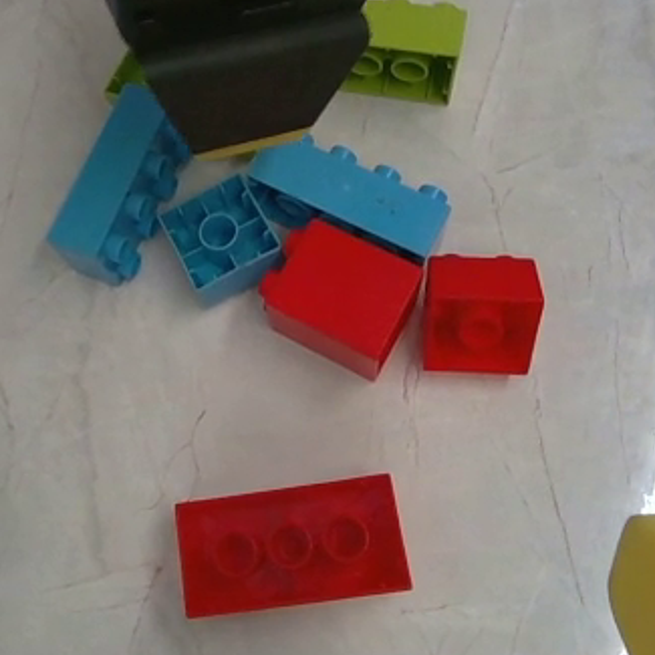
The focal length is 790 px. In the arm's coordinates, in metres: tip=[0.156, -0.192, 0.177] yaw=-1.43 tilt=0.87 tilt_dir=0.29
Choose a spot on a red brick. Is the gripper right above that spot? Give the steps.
Red brick: pixel (293, 545)
Where the gripper would land: (299, 578)
Error right in the picture: about -0.002 m
Error up in the picture: about 0.009 m
Picture right, in the arm's axes = (cos(yaw), sin(yaw)) = (cos(-1.43), sin(-1.43)) = (0.140, -0.990)
Picture up, in the arm's axes = (-sin(yaw), cos(yaw)) = (0.990, 0.140)
Move = error right * picture right + error up * picture up = -0.002 * (0.140, -0.990) + 0.009 * (0.990, 0.140) = (0.009, 0.003) m
Target = tip + move = (0.156, -0.192) + (0.009, 0.003) = (0.165, -0.189) m
Length of the move = sqrt(0.009^2 + 0.003^2) = 0.009 m
Lined up (within 0.02 m)? 0.009 < 0.02, so yes
